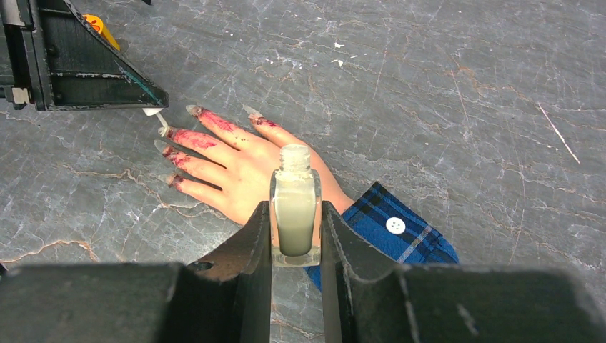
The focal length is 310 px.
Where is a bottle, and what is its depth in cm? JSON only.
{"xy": [295, 193], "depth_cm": 12.7}
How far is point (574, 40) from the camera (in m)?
0.341
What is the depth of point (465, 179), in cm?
27.1
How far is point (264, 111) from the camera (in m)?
0.298
